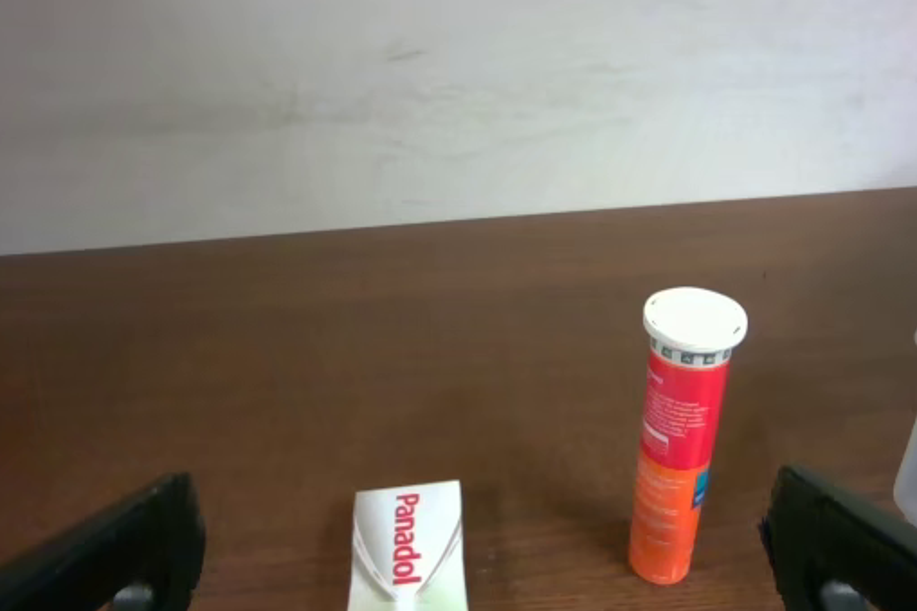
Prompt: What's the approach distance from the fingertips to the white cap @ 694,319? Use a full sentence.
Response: The forward distance from the fingertips along the gripper's pointing direction to the white cap @ 694,319 is 105 millimetres.

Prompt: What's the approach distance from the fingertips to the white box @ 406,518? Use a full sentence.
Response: The forward distance from the fingertips along the gripper's pointing direction to the white box @ 406,518 is 120 millimetres.

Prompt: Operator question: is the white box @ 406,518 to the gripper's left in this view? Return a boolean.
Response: true

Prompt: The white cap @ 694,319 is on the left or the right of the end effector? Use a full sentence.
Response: In this image, the white cap @ 694,319 sits on the gripper's right.

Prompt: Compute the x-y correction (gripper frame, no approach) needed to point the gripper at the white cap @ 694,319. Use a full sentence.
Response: The sideways and vertical offset from the gripper's axis to the white cap @ 694,319 is 71 millimetres to the right and 24 millimetres down.

